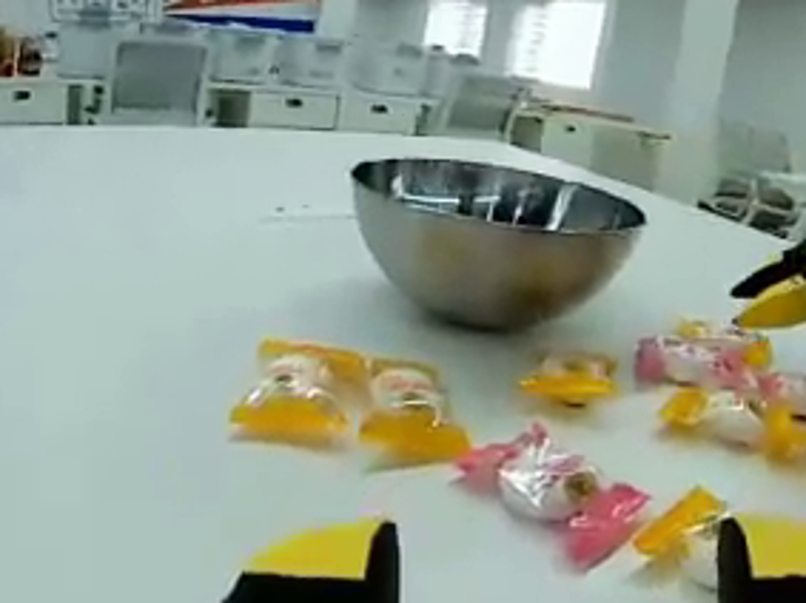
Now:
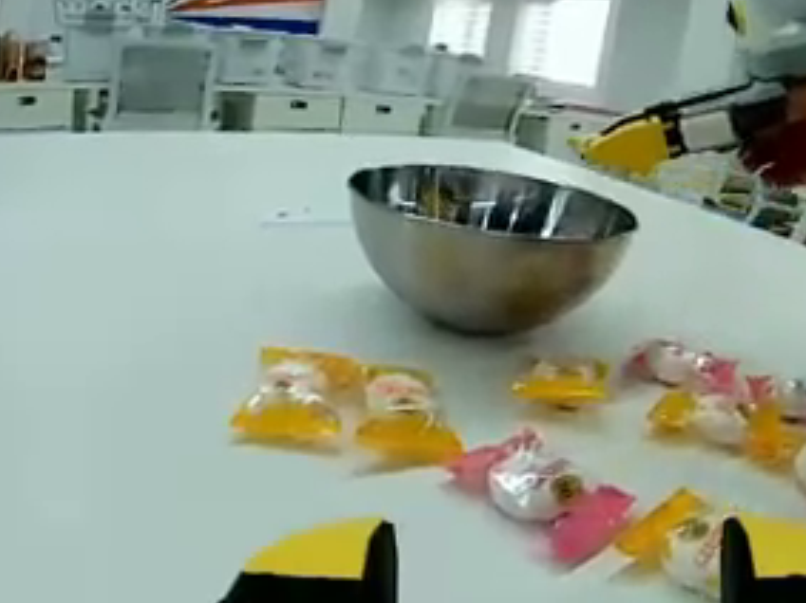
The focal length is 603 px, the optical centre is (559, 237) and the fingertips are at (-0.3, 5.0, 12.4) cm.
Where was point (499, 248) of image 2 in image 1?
[506, 240]
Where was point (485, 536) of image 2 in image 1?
[496, 535]
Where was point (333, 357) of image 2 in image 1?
[336, 351]
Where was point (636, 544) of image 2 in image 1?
[652, 543]
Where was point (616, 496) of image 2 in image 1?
[631, 494]
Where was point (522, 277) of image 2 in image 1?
[529, 270]
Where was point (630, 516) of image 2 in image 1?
[646, 514]
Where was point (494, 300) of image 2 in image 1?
[500, 293]
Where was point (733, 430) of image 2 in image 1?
[746, 428]
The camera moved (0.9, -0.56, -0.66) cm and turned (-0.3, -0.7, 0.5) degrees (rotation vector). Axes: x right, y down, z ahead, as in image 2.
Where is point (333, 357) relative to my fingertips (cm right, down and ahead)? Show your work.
In image 1: (336, 351)
Lens distortion: large, but it has little effect on this depth
Corrected for the turn = (336, 351) rotated by (0.3, 0.7, -0.5) degrees = (346, 349)
Disparity in x = 346 - 333 = 13 px
Pixels from centre = 346 - 559 = -213 px
Depth = (focal length * move right - pixels from centre * move ahead) / disparity = (603 * 0.9 - (-213) * (-0.66)) / 13 = (542.7 - 140.58) / 13 = 402.12 / 13 = 30.9 cm
Right of the camera: about -12.4 cm
Down from the camera: about 6.6 cm
From the fingertips = (right, down, depth) - fingertips = (-12.4, 6.6, 30.9) - (-0.3, 5.0, 12.4) = (-12.1, 1.6, 18.5) cm
If I closed now, would that point be between the fingertips? no
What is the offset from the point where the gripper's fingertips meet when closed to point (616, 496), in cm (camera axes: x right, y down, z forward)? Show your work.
In image 1: (631, 494)
Lens distortion: large, but it has little effect on this depth
Corrected for the turn = (631, 494) rotated by (0.3, 0.7, -0.5) degrees = (641, 490)
Disparity in x = 641 - 616 = 25 px
Pixels from centre = 641 - 559 = 82 px
Depth = (focal length * move right - pixels from centre * move ahead) / disparity = (603 * 0.9 - 82 * (-0.66)) / 25 = (542.7 - (-54.12)) / 25 = 596.82 / 25 = 23.9 cm
Right of the camera: about 2.4 cm
Down from the camera: about 11.0 cm
From the fingertips = (right, down, depth) - fingertips = (2.4, 11.0, 23.9) - (-0.3, 5.0, 12.4) = (2.7, 6.0, 11.5) cm
If I closed now, would that point be between the fingertips? no
